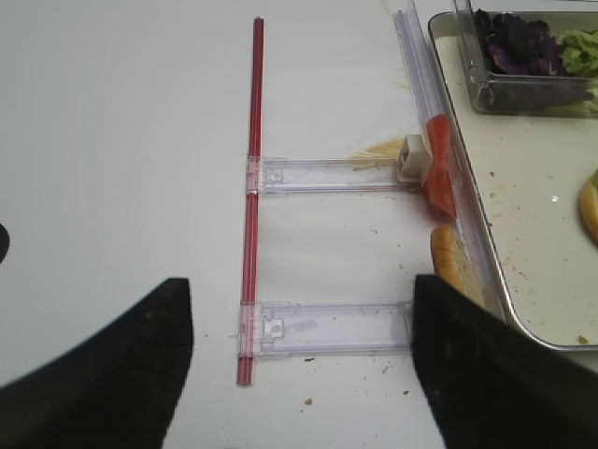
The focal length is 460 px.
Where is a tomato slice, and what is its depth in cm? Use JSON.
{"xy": [436, 186], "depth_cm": 35.7}
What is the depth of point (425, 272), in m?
0.36
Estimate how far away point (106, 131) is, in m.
0.44
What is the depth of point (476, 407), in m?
0.08
